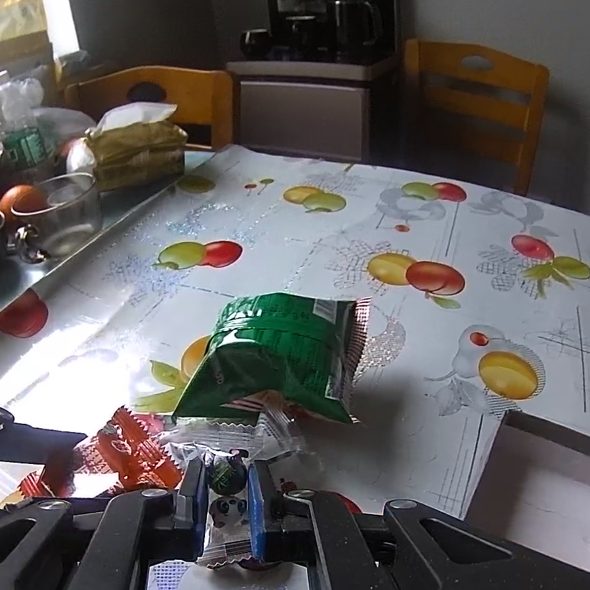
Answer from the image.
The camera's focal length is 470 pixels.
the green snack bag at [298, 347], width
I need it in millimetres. ~70 mm
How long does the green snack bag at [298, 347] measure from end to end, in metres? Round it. ~0.10 m
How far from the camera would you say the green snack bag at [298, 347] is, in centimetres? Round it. ~28 cm
